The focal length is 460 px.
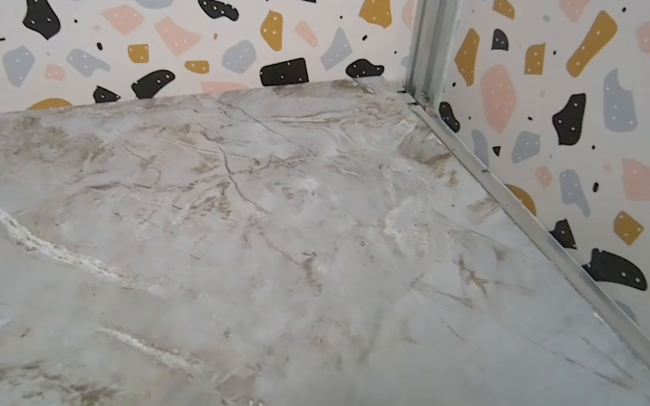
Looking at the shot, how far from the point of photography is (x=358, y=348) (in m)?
0.260

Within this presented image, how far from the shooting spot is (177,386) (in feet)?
0.768

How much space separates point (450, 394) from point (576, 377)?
0.072 meters

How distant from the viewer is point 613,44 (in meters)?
0.344

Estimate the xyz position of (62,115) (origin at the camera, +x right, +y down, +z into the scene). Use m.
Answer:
(-0.258, -0.080, 0.428)

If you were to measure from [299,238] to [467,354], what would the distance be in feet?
0.420

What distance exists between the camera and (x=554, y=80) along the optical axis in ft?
1.308

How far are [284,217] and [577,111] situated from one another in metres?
0.251

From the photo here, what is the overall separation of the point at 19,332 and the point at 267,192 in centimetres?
18.5

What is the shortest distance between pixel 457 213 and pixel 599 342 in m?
0.119

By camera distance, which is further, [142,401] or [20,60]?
[20,60]

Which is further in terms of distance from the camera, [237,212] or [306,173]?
[306,173]

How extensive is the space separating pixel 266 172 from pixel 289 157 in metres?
0.029

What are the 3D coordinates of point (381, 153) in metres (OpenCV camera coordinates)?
(0.048, -0.042, 0.412)

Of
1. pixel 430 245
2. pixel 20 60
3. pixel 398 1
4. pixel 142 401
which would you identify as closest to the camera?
pixel 142 401

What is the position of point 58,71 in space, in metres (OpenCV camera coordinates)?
(-0.275, -0.126, 0.447)

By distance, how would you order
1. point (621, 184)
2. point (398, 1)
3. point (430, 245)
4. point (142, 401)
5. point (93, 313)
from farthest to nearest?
point (398, 1), point (621, 184), point (430, 245), point (93, 313), point (142, 401)

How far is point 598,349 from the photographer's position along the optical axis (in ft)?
0.892

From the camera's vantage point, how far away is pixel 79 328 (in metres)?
0.254

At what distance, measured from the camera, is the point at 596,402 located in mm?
247

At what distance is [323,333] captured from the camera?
265 millimetres

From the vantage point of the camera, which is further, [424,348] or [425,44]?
[425,44]

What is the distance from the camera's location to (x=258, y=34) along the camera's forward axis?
0.486 meters
